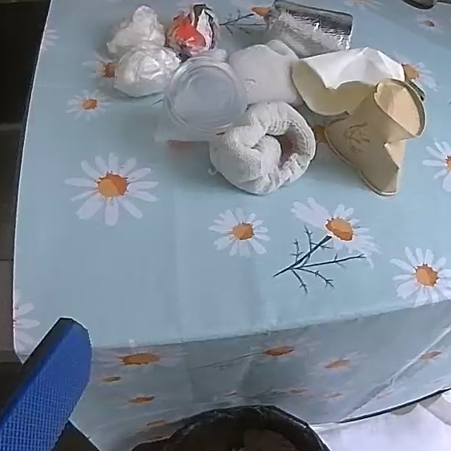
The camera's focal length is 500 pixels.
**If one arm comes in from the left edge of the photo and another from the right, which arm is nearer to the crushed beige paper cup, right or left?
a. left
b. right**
b.

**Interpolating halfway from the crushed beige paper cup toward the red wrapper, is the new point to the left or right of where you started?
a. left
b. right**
a.

